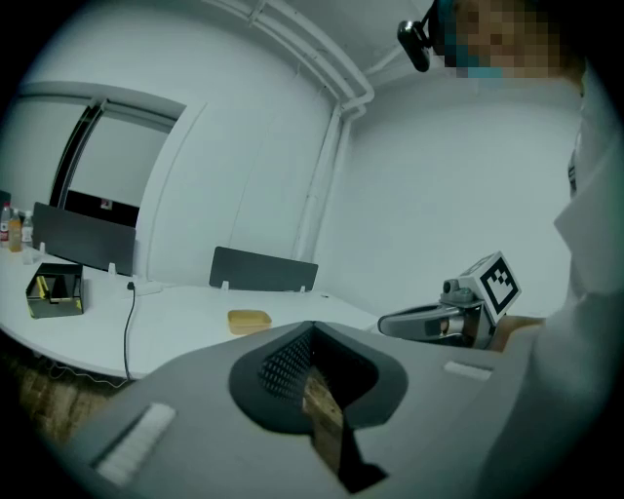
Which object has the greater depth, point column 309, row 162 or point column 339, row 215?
Point column 339, row 215.
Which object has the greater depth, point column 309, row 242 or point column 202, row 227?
Point column 309, row 242.
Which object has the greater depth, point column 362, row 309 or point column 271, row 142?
Point column 362, row 309.
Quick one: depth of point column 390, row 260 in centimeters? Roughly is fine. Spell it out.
One hundred four centimetres.
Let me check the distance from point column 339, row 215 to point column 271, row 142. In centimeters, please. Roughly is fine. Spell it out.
Eighty-seven centimetres.
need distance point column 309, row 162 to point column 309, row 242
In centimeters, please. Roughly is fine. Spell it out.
Seventy-two centimetres.
